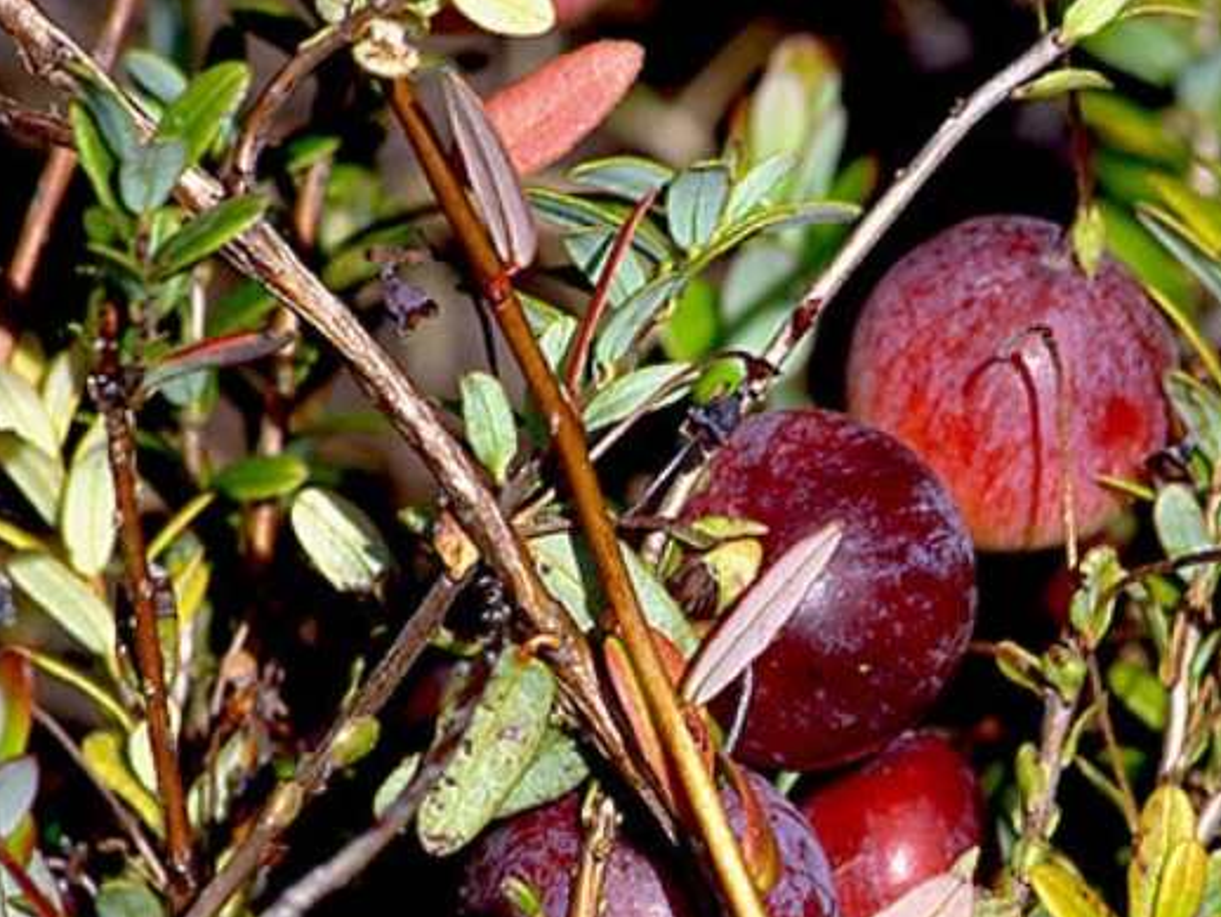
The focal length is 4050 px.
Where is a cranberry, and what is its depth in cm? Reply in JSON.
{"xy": [859, 592], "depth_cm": 17.9}
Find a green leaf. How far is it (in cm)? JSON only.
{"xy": [489, 753], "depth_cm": 16.9}
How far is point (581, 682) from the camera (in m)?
0.169
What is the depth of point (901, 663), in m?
0.181
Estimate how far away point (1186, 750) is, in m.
0.189
